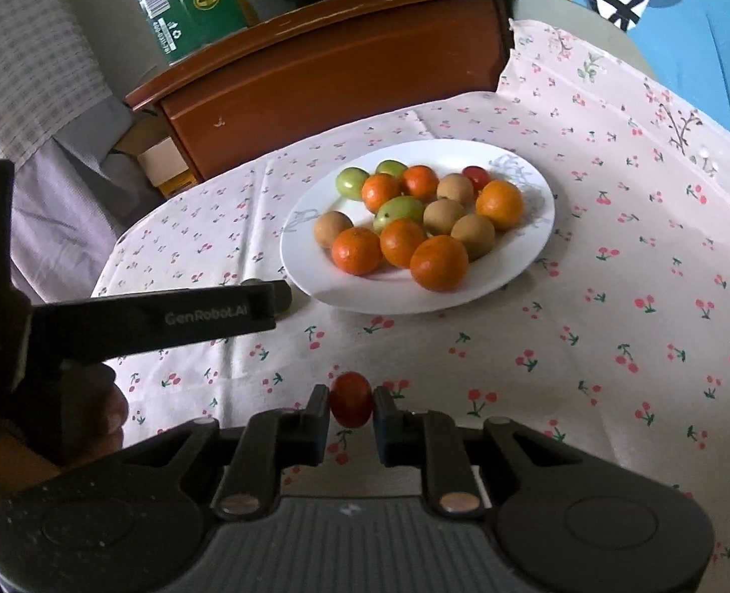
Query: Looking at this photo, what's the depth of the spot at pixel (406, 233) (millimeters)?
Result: 219 mm.
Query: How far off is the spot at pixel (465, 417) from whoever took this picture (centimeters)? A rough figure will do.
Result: 16 cm.
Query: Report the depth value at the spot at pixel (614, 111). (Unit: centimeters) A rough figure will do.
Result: 24 cm.
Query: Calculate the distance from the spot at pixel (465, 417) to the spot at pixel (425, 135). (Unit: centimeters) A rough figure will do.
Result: 30 cm.
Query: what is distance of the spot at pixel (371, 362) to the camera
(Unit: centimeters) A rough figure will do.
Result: 20 cm.
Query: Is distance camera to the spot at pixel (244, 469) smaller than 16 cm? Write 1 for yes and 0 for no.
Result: 1
